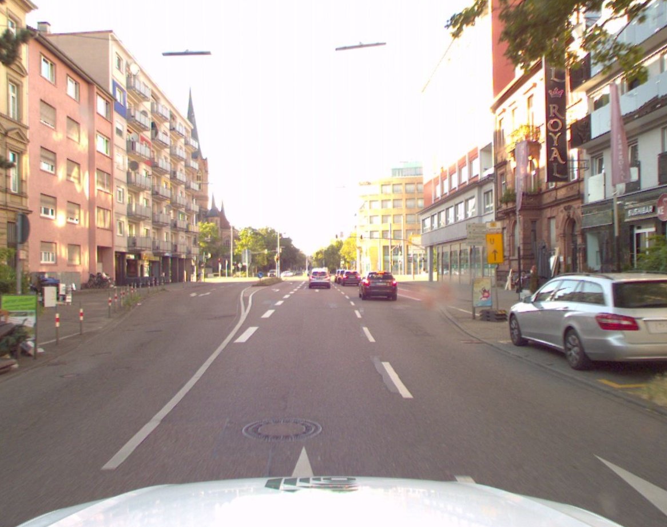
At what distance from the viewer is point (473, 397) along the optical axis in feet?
22.4

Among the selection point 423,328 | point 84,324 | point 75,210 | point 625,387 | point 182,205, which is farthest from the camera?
point 182,205

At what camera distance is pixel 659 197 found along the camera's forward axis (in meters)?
22.0

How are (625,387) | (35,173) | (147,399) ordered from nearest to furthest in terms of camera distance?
(147,399), (625,387), (35,173)

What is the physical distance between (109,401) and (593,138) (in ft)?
80.6

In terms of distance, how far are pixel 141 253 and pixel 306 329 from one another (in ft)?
138

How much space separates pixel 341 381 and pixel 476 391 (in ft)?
5.80

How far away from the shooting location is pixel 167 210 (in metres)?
59.2

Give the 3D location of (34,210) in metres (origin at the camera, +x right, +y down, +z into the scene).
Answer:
(-17.91, -3.13, 32.13)

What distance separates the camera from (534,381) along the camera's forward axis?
26.0 ft

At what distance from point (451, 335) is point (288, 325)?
4.32m

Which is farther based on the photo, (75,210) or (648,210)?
(75,210)

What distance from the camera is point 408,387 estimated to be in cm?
736

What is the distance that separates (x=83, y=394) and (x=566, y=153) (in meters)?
25.7

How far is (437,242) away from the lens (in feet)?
192

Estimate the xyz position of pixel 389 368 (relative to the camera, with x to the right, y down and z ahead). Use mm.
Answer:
(854, 1627, 8801)

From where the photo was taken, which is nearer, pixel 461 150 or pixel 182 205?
pixel 461 150

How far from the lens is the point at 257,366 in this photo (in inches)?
352

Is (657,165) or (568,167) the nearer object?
(657,165)

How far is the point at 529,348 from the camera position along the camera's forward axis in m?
11.1

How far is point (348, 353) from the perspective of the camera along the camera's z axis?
33.7 feet

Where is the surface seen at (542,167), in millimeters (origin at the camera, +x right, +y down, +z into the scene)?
(12045, -5476, 33151)

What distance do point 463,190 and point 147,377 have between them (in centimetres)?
4193
